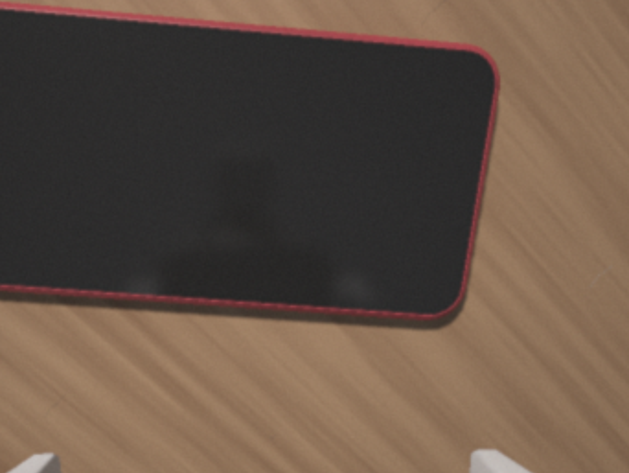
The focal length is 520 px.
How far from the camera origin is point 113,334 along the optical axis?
14.5cm

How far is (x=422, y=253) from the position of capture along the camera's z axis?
14.7cm

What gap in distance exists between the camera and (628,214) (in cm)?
16.2

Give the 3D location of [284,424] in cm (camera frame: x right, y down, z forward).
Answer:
(-1.0, 5.8, 15.5)

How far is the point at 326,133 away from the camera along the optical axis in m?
0.140

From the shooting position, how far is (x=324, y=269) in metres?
0.143

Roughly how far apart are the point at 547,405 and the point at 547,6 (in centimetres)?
11.2

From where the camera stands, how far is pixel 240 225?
13.9 centimetres

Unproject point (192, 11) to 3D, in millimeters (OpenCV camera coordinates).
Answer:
(-33, -57, 141)

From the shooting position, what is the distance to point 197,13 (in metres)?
0.141

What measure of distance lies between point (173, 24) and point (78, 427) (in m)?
0.116

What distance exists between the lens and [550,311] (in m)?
0.162
